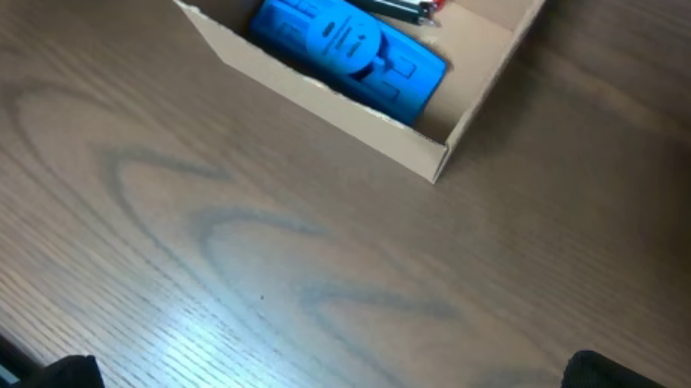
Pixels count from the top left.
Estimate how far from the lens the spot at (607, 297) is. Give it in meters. Around 0.335 meters.
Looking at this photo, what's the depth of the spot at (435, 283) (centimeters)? The camera is 34.6 centimeters from the spot at (435, 283).
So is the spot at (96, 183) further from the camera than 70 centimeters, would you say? no
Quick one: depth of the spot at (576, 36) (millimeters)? The camera is 368 millimeters from the spot at (576, 36).
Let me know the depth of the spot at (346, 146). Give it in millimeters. Depth: 369 millimeters.
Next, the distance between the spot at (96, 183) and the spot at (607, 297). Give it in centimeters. I'd say 38.8 centimeters.
